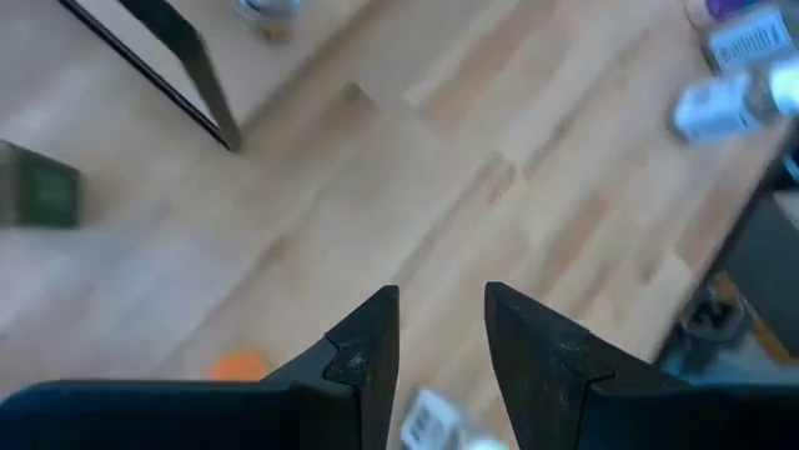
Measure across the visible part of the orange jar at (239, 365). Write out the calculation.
Actual size ≈ 3.9 cm
Endpoints: (214, 365), (269, 365)
Size in pixels = 269 - 214 = 55 px
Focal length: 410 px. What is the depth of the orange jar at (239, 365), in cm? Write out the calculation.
Depth = focal length * actual size / size in pixels = 410 * 3.9 / 55 = 29.1 cm
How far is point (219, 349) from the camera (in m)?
0.296
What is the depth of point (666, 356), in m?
0.420
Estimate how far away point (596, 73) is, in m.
0.408
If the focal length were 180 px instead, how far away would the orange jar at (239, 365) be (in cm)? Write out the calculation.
Depth = focal length * actual size / size in pixels = 180 * 3.9 / 55 = 12.8 cm
